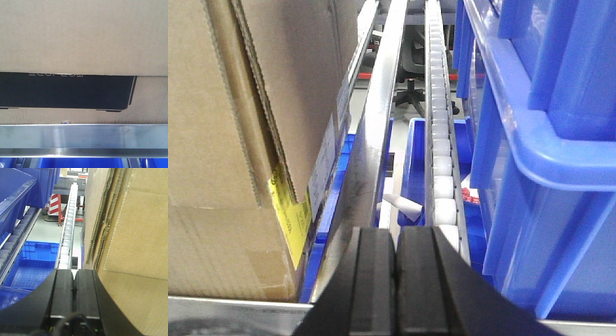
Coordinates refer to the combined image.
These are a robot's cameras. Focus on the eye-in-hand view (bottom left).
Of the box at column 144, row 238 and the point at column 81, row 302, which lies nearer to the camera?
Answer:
Going with the point at column 81, row 302.
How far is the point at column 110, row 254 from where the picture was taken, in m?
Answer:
I'd estimate 0.172m.
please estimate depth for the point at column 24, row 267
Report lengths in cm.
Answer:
It's 117.5cm away.
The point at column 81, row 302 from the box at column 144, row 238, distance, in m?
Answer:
That's roughly 0.100m.
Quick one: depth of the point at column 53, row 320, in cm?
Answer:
Its depth is about 7.2cm.
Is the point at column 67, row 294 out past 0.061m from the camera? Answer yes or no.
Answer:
yes
